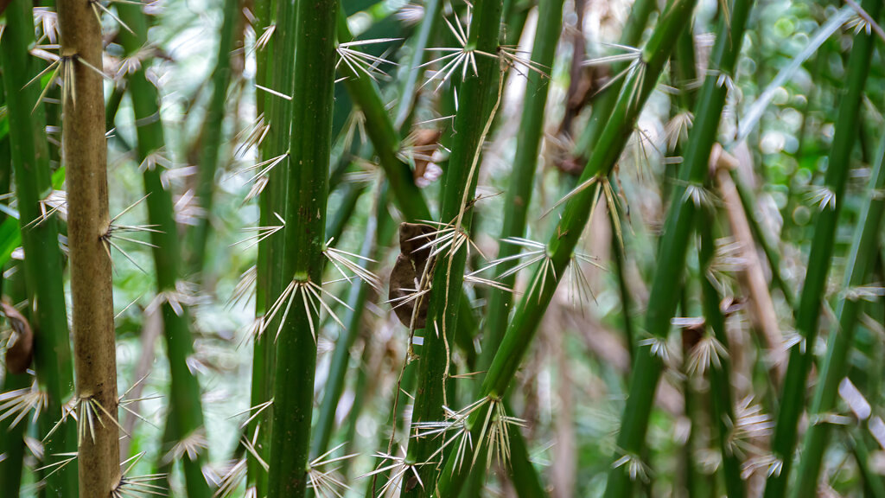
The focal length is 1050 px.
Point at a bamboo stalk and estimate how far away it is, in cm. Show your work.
Pixel: (353, 323)
Opposite edges: (316, 454), (385, 185)
Apparent size = sqrt((385 - 316)**2 + (454 - 185)**2) = 278 px
Physical size ~ 23.2 cm
Depth = focal length * physical size / apparent size = 1050 * 23.2 / 278 = 87.6 cm
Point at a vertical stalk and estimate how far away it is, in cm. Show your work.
Pixel: (719, 364)
Opposite edges: (703, 210), (735, 497)
Apparent size = sqrt((735 - 703)**2 + (497 - 210)**2) = 289 px
Physical size ~ 24.9 cm
Depth = focal length * physical size / apparent size = 1050 * 24.9 / 289 = 90.5 cm
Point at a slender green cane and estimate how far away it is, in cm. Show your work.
Pixel: (396, 164)
Opposite edges: (340, 15), (475, 353)
Apparent size = sqrt((475 - 340)**2 + (353 - 15)**2) = 364 px
Physical size ~ 22.9 cm
Depth = focal length * physical size / apparent size = 1050 * 22.9 / 364 = 66.1 cm
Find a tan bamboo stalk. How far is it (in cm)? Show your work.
Pixel: (751, 264)
Opposite edges: (717, 147), (781, 379)
Apparent size = sqrt((781 - 717)**2 + (379 - 147)**2) = 241 px
Physical size ~ 24.9 cm
Depth = focal length * physical size / apparent size = 1050 * 24.9 / 241 = 108.5 cm
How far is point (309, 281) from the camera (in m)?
0.575
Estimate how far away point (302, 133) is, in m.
0.560
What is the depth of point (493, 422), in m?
0.627
